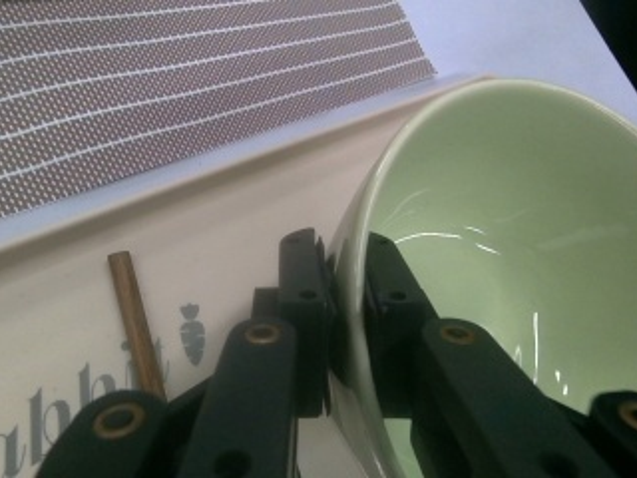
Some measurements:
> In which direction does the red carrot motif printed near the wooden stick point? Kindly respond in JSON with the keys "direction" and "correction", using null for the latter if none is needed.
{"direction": "downward", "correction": "The printed carrot motif is grey, not red."}
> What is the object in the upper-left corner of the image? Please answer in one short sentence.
It is a brownish woven mat with white stripes.
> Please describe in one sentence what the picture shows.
A dark gripper grasps the rim of a light green bowl above a cream-coloured tray with grey printed lettering and a thin wooden stick on it, with a striped woven mat lying beyond.
> The bowl at <546, 230> vs the surface at <628, 174>: is the first one nearer the camera?
no
